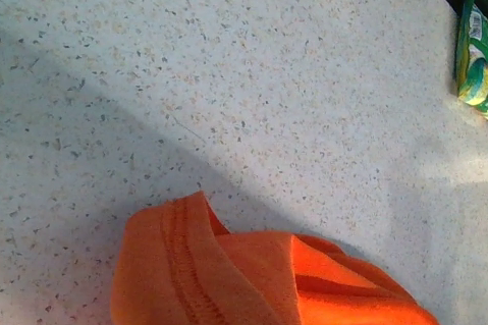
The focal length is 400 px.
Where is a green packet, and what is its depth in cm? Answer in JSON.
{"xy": [482, 52], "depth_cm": 49.3}
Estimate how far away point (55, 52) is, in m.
0.20
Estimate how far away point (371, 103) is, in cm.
37.8
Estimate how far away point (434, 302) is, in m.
0.46
